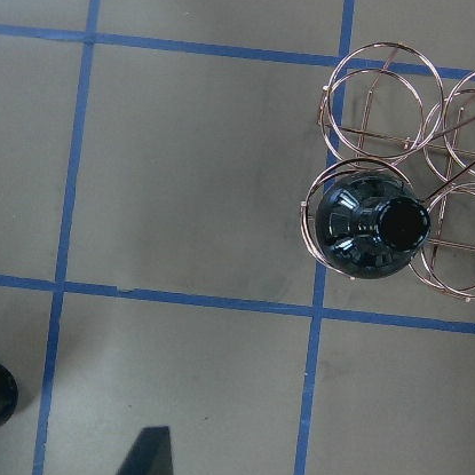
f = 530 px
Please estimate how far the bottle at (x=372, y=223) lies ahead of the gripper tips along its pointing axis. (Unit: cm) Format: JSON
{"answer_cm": 10}
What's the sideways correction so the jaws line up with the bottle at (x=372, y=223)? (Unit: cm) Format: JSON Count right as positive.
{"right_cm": 3}
